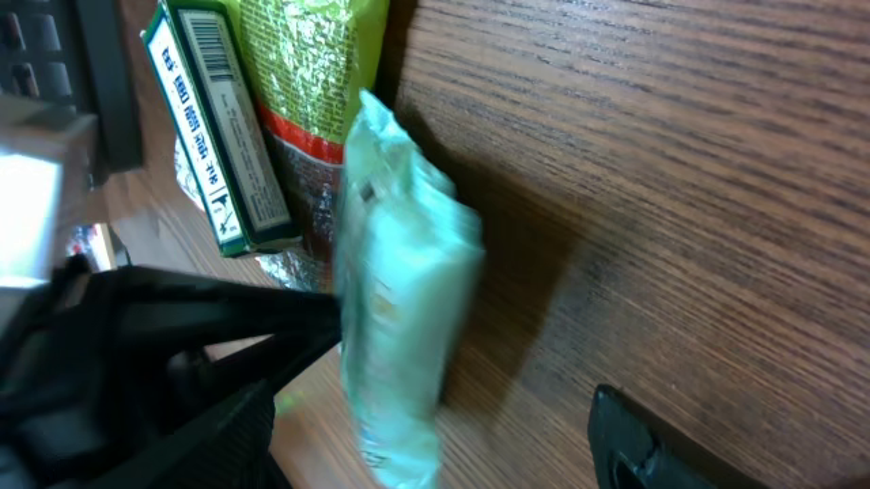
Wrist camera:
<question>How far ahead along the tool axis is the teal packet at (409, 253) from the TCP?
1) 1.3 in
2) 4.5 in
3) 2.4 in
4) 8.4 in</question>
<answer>1)</answer>
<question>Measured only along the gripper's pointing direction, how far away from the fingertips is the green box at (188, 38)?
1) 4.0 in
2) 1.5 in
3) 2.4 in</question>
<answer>1)</answer>
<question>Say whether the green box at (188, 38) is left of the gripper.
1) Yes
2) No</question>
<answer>1)</answer>
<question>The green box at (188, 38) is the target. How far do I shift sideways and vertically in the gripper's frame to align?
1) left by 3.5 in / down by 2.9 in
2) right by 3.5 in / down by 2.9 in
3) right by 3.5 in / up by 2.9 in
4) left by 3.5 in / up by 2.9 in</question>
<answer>4)</answer>
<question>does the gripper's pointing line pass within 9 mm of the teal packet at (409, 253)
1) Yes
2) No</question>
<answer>2)</answer>
